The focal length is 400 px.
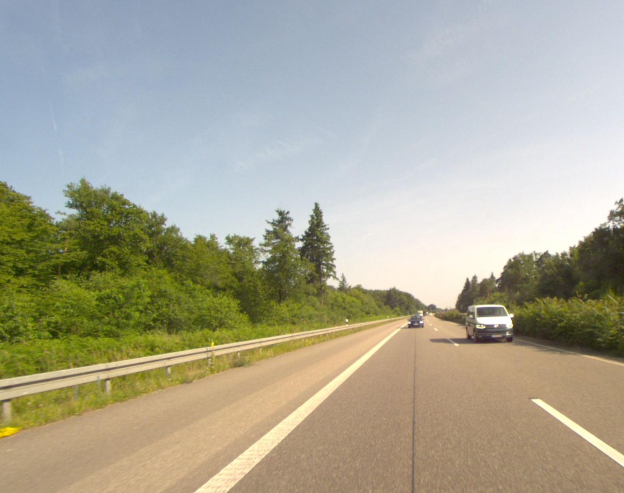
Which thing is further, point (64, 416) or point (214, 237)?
point (214, 237)

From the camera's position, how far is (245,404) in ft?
26.3

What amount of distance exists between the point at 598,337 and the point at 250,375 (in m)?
11.7

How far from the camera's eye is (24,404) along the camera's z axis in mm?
7120

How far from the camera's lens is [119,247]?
180 ft

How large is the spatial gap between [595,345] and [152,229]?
247ft

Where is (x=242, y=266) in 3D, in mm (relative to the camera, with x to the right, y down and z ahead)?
(-10115, 3611, 68900)

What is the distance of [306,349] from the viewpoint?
20.6 meters

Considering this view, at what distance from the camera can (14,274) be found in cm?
3437

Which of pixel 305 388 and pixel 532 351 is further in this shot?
pixel 532 351

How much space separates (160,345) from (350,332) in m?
22.5

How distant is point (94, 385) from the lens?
832cm

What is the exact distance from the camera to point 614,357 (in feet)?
33.6

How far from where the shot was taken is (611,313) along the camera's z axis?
443 inches

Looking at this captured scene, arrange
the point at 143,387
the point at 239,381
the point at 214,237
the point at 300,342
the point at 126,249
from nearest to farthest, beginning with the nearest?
the point at 143,387, the point at 239,381, the point at 300,342, the point at 126,249, the point at 214,237

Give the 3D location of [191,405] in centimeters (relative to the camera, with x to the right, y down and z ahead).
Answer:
(-233, 324, 842)

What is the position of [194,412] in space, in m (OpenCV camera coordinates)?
(-2.09, 3.11, 7.73)

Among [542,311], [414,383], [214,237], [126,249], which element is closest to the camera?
[414,383]

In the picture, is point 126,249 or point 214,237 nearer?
point 126,249

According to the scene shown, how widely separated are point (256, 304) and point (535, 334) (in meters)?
53.9

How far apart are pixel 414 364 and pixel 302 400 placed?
18.4 ft

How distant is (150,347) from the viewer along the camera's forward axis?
13.1m

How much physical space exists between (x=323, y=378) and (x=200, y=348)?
5.52 meters
